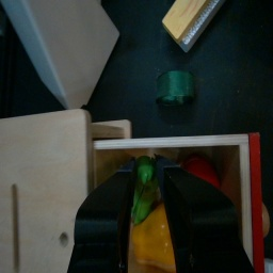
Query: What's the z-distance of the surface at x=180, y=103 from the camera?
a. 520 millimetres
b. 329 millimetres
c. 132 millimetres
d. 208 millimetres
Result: d
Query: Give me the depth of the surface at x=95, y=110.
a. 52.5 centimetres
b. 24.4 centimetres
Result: b
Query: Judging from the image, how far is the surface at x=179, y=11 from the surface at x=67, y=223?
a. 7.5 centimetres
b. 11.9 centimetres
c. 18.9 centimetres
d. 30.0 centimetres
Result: c
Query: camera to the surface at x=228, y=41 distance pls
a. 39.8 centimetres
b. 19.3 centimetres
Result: b
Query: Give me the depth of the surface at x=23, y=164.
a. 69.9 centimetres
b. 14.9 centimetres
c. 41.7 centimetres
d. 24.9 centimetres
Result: b
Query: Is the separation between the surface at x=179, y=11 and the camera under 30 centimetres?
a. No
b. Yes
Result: b
